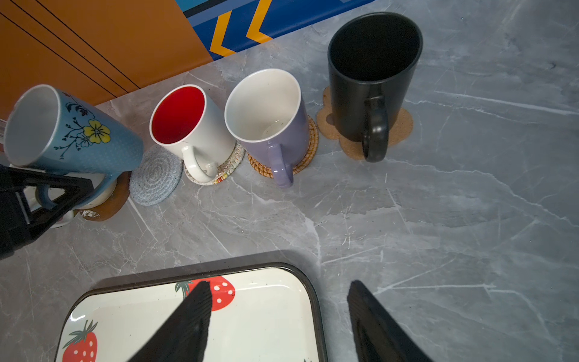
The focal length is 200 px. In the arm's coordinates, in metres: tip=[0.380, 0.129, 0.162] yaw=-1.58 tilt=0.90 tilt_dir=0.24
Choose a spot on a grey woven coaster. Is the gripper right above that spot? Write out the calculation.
Grey woven coaster: pixel (155, 177)
Spot straight below the gripper: (320, 276)
Error right in the image ≈ -0.262 m
Error up in the image ≈ 0.140 m
Image right, in the arm's axes = (cos(yaw), sin(yaw)) = (cos(-1.58), sin(-1.58)) = (-0.009, -1.000)
Image up, in the arm's axes = (-sin(yaw), cos(yaw)) = (1.000, -0.009)
Move = error right × image right + error up × image up = -0.262 × (-0.009, -1.000) + 0.140 × (1.000, -0.009) = (0.142, 0.261) m
New position = tip + move = (0.380, 0.129) + (0.142, 0.261) = (0.522, 0.390) m
Length of the move = √(0.142² + 0.261²) = 0.297 m
Lined up (within 0.02 m)? 0.297 ≥ 0.02, so no
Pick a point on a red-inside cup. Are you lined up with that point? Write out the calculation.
Red-inside cup: pixel (178, 115)
Spot straight below the gripper: (320, 276)
Error right in the image ≈ -0.175 m
Error up in the image ≈ 0.193 m
Image right, in the arm's axes = (cos(yaw), sin(yaw)) = (cos(-1.58), sin(-1.58)) = (-0.009, -1.000)
Image up, in the arm's axes = (-sin(yaw), cos(yaw)) = (1.000, -0.009)
Move = error right × image right + error up × image up = -0.175 × (-0.009, -1.000) + 0.193 × (1.000, -0.009) = (0.195, 0.173) m
New position = tip + move = (0.380, 0.129) + (0.195, 0.173) = (0.575, 0.302) m
Length of the move = √(0.195² + 0.173²) = 0.261 m
Lined up (within 0.02 m)? 0.261 ≥ 0.02, so no
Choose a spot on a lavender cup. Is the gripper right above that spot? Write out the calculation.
Lavender cup: pixel (266, 117)
Spot straight below the gripper: (320, 276)
Error right in the image ≈ -0.056 m
Error up in the image ≈ 0.188 m
Image right, in the arm's axes = (cos(yaw), sin(yaw)) = (cos(-1.58), sin(-1.58)) = (-0.009, -1.000)
Image up, in the arm's axes = (-sin(yaw), cos(yaw)) = (1.000, -0.009)
Move = error right × image right + error up × image up = -0.056 × (-0.009, -1.000) + 0.188 × (1.000, -0.009) = (0.189, 0.054) m
New position = tip + move = (0.380, 0.129) + (0.189, 0.054) = (0.569, 0.183) m
Length of the move = √(0.189² + 0.054²) = 0.197 m
Lined up (within 0.02 m)? 0.197 ≥ 0.02, so no
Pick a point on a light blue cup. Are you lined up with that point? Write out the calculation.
Light blue cup: pixel (61, 137)
Spot straight below the gripper: (320, 276)
Error right in the image ≈ -0.220 m
Error up in the image ≈ 0.118 m
Image right, in the arm's axes = (cos(yaw), sin(yaw)) = (cos(-1.58), sin(-1.58)) = (-0.009, -1.000)
Image up, in the arm's axes = (-sin(yaw), cos(yaw)) = (1.000, -0.009)
Move = error right × image right + error up × image up = -0.220 × (-0.009, -1.000) + 0.118 × (1.000, -0.009) = (0.120, 0.219) m
New position = tip + move = (0.380, 0.129) + (0.120, 0.219) = (0.500, 0.348) m
Length of the move = √(0.120² + 0.219²) = 0.250 m
Lined up (within 0.02 m)? 0.250 ≥ 0.02, so no
